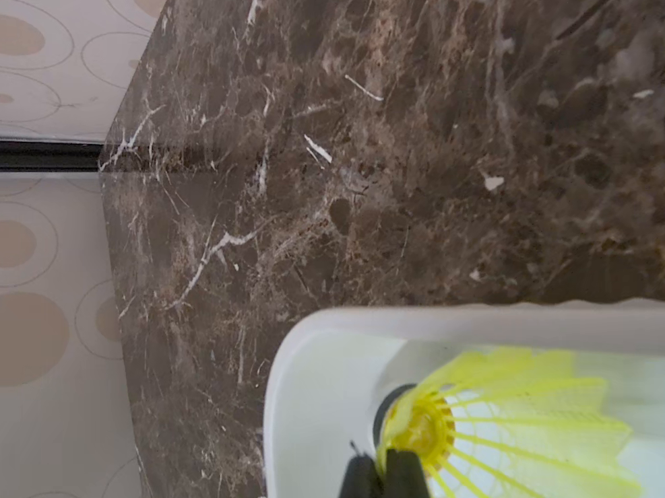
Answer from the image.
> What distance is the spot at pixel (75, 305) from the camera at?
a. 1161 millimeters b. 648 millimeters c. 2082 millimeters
b.
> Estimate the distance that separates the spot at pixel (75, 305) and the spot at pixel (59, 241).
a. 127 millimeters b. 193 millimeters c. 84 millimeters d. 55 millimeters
c.
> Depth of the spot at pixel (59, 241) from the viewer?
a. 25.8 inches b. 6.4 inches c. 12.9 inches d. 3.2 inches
a.
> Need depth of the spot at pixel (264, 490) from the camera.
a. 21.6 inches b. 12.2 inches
b.
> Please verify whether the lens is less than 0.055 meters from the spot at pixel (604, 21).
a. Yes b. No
b.
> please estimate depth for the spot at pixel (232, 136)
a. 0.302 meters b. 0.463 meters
a.
